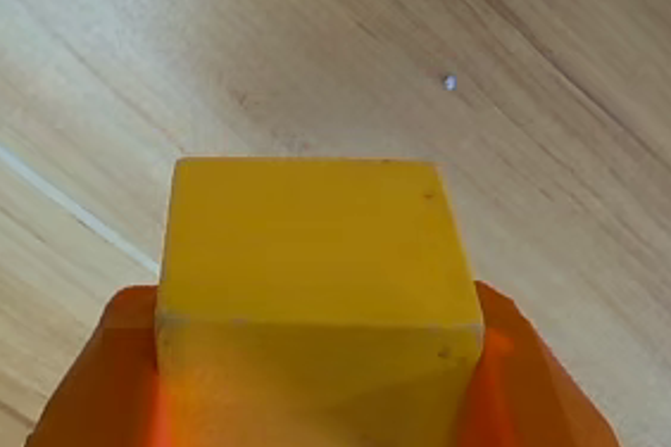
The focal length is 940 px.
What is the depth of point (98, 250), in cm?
22.1
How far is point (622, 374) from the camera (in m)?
0.242
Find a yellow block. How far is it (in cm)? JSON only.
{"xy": [317, 315], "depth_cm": 12.0}
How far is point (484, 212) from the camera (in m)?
0.217
